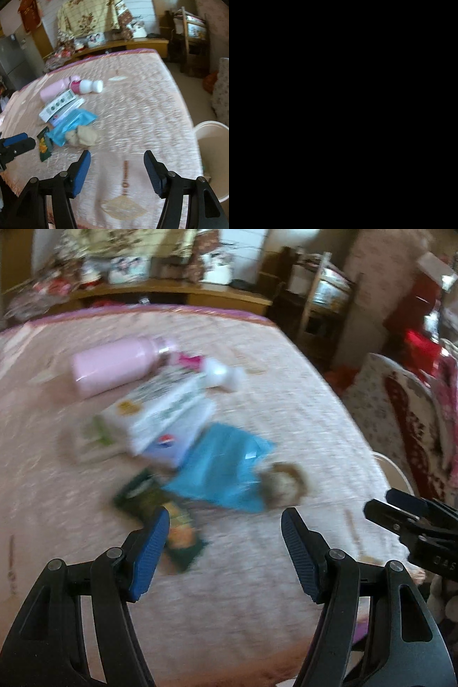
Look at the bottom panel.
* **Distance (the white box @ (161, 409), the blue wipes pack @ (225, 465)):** 8 cm
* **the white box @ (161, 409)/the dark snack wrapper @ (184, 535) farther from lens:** the white box
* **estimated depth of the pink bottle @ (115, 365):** 24 cm
